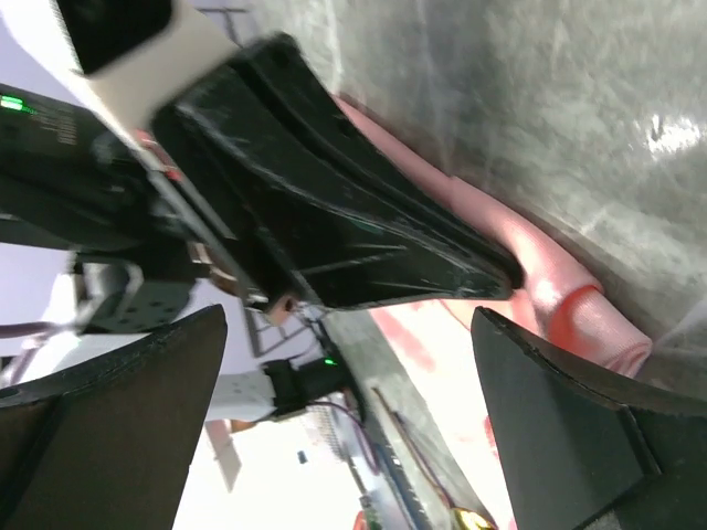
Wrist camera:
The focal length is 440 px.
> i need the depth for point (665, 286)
10.2 centimeters
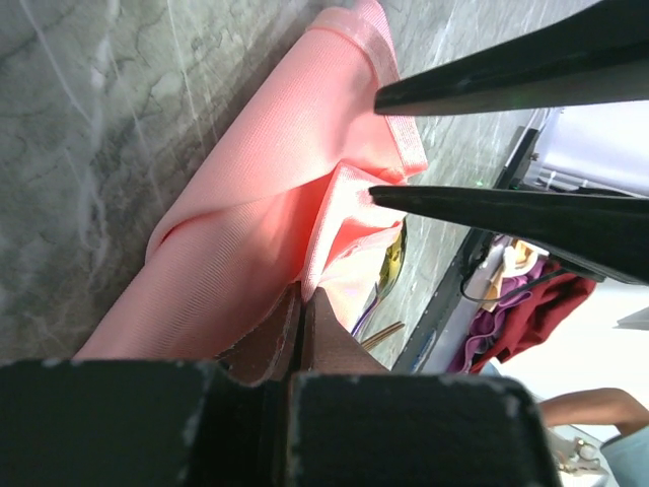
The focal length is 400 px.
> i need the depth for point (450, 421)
3.1 centimeters
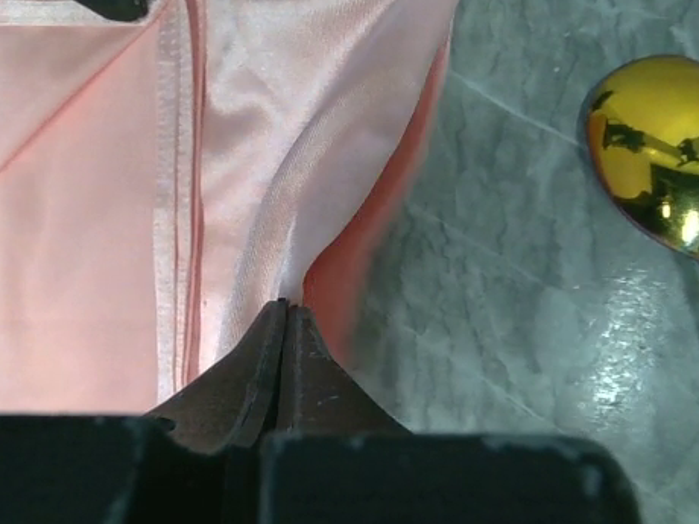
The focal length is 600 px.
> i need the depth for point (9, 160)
20.0 centimeters
